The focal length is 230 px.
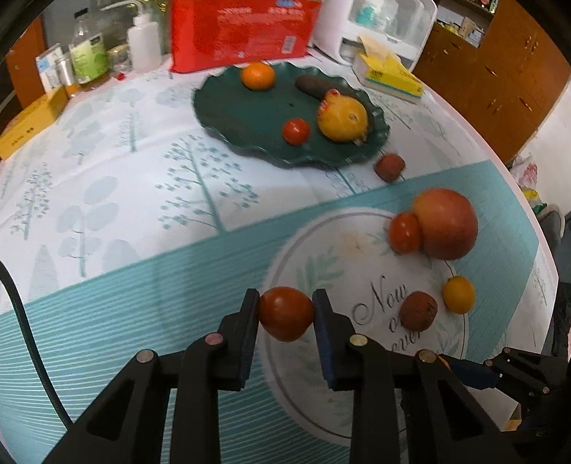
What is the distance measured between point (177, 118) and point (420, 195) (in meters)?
0.28

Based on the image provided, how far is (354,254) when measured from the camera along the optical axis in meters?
0.18

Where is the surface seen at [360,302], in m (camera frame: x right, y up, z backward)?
(0.056, -0.053, -0.160)

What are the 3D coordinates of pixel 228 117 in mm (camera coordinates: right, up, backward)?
(-63, 129, -230)

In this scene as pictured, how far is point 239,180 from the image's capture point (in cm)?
19.7

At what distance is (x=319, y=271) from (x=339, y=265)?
0.058 ft

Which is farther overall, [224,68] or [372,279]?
[224,68]

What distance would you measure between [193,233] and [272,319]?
9.8cm

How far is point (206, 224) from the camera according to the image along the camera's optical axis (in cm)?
17.2

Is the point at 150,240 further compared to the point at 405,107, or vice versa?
the point at 405,107

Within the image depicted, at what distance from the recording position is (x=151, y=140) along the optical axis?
20.9 cm

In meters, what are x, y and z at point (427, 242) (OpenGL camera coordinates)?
(0.118, -0.008, -0.166)

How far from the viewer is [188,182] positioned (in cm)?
18.8

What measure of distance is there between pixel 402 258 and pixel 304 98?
9.39 inches

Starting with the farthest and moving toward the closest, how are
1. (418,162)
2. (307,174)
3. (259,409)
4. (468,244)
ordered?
(418,162) > (307,174) > (468,244) > (259,409)

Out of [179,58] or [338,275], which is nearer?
[338,275]

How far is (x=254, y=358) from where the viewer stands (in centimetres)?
13.1

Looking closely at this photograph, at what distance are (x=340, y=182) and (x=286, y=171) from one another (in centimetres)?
5.2

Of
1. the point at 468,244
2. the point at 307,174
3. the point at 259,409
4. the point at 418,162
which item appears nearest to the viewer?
the point at 259,409

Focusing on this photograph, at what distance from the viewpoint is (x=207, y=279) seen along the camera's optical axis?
0.15 meters

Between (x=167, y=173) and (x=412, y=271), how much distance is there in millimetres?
240

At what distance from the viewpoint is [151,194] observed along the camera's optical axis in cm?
17.6

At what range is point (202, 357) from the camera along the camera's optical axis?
0.07 meters
